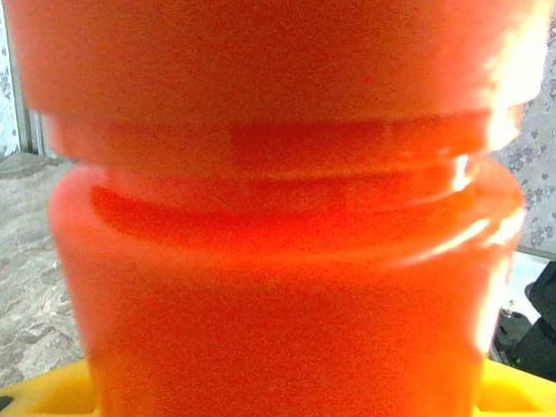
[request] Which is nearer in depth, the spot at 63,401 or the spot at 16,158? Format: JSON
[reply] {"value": "spot at 63,401"}
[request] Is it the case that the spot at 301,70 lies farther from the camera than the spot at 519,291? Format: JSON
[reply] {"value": false}
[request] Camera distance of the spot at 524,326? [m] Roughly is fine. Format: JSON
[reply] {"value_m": 0.53}
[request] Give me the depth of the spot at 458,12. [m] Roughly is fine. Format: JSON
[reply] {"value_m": 0.04}
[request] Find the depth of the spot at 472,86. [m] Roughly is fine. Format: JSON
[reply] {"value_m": 0.05}
